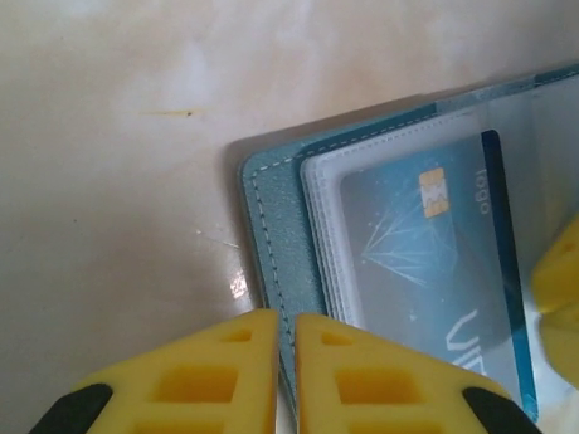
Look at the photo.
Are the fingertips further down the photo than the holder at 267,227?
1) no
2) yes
2
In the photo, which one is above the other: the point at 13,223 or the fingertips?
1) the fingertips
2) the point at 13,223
2
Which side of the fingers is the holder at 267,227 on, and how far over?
0.4 centimeters left.
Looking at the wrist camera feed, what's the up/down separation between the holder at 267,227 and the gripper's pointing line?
1.5 centimeters up.
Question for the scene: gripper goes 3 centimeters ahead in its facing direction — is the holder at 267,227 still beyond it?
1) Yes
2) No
2
